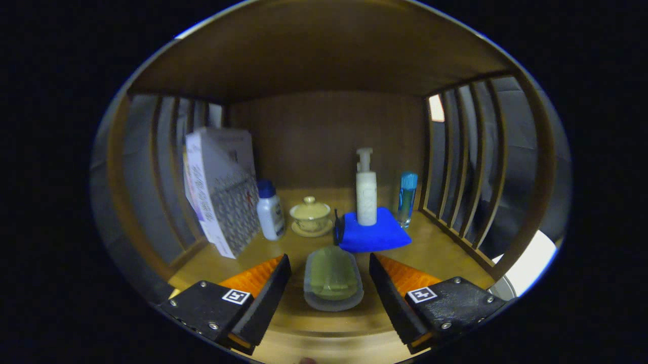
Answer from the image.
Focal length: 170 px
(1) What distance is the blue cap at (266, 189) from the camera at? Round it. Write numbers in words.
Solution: twenty-eight centimetres
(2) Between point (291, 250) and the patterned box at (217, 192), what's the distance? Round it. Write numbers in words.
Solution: seventeen centimetres
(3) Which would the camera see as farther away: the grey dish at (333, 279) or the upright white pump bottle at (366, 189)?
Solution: the upright white pump bottle
